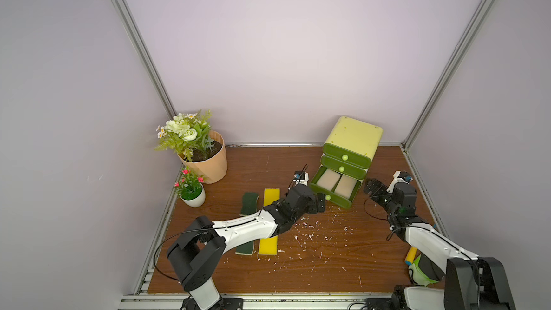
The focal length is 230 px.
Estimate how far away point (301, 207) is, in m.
0.672
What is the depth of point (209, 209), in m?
0.997
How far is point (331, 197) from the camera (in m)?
0.978
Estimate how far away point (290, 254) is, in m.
0.869
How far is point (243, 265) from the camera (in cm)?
84.8
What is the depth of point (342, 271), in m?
0.830
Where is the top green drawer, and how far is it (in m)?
(342, 154), 0.925 m
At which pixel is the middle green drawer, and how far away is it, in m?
(331, 162), 0.974 m
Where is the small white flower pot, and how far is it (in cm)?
(198, 201), 94.9 cm
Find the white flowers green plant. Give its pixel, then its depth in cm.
(189, 135), 84.3 cm
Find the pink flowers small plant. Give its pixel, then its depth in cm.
(190, 186), 95.5 cm
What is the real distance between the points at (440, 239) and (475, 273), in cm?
9.0
